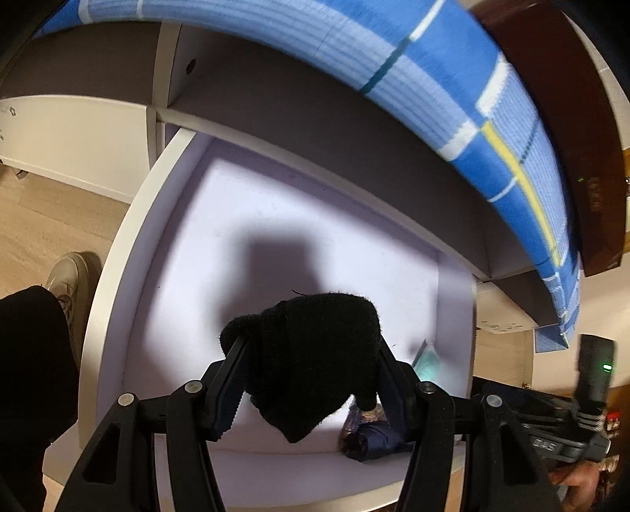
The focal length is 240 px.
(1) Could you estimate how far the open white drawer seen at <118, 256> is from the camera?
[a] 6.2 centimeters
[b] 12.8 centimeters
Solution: [b] 12.8 centimeters
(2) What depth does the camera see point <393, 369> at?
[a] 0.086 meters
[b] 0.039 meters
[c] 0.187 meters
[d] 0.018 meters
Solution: [a] 0.086 meters
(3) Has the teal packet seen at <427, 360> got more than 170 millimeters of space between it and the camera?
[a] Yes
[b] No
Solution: [a] Yes
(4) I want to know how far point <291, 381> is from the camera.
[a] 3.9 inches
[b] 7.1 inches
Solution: [a] 3.9 inches
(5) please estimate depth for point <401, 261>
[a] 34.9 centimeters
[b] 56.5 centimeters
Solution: [a] 34.9 centimeters
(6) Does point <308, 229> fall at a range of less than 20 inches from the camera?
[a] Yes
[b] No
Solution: [a] Yes
